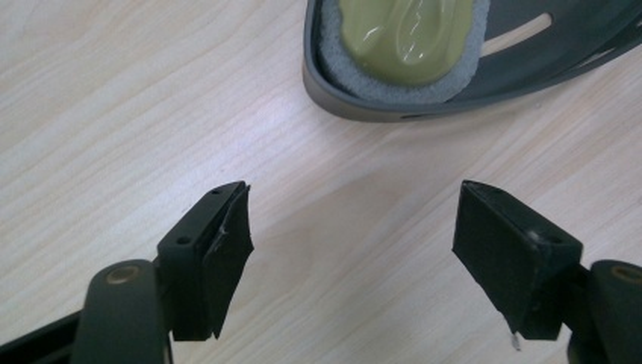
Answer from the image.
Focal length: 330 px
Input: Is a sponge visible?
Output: Yes
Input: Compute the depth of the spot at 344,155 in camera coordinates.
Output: 0.179 m
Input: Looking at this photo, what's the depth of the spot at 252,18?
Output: 0.173 m
